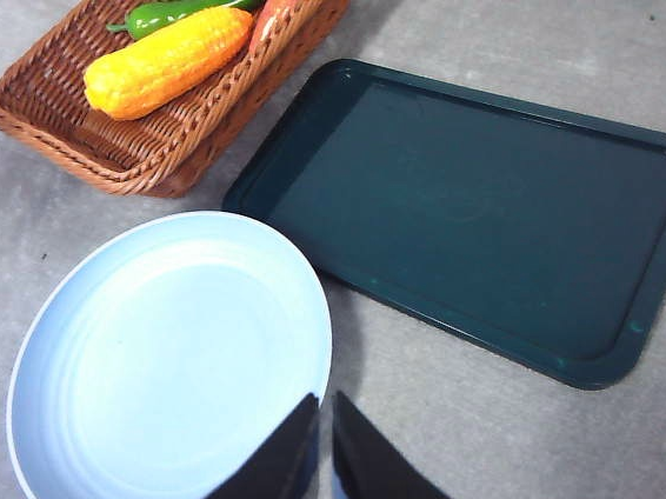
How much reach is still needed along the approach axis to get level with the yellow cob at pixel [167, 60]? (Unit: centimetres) 31.7 centimetres
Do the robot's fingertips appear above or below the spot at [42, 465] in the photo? Above
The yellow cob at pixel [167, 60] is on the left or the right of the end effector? Left
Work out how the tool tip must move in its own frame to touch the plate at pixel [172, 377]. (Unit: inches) Left 3.6 inches, down 3.9 inches, forward 6.9 inches
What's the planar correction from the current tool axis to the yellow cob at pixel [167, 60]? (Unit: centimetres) Left 11.3 centimetres, up 8.1 centimetres
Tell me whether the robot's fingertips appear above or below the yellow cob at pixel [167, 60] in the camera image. Below
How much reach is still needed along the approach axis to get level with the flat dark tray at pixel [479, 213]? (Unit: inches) 8.1 inches
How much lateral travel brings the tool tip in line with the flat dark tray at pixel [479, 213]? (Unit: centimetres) Right 9.3 centimetres
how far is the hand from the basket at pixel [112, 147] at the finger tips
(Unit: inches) 13.9 inches
